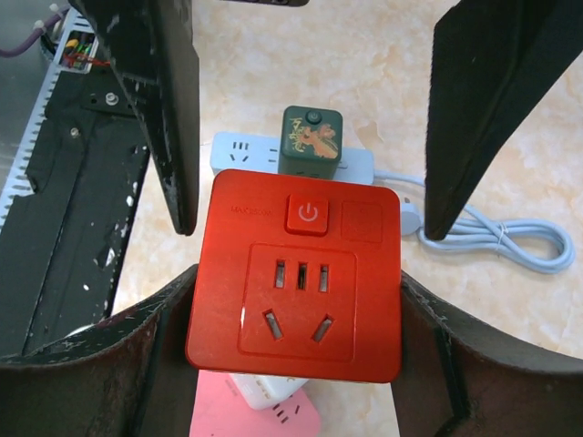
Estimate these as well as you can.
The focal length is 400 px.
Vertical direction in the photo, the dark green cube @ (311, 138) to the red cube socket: down.
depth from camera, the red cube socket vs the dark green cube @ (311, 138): closer
